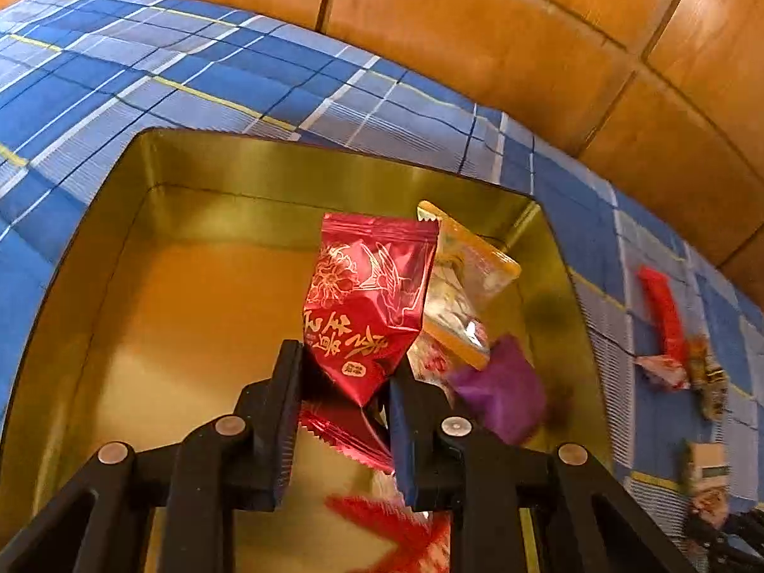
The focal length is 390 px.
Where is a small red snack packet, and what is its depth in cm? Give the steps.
Location: (373, 268)
Opposite edges: (306, 297), (421, 318)
Span in pixels = sqrt((421 - 306)^2 + (318 - 297)^2) = 117 px
Real span: about 3.3 cm
Distance from the camera = focal length * real span / span in pixels = 390 * 3.3 / 117 = 11.0 cm
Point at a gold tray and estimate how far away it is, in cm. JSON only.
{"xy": [172, 302], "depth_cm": 20.5}
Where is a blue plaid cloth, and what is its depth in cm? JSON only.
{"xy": [25, 128], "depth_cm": 25.7}
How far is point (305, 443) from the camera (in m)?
0.18
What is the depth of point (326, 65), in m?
0.40
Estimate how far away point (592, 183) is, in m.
0.40
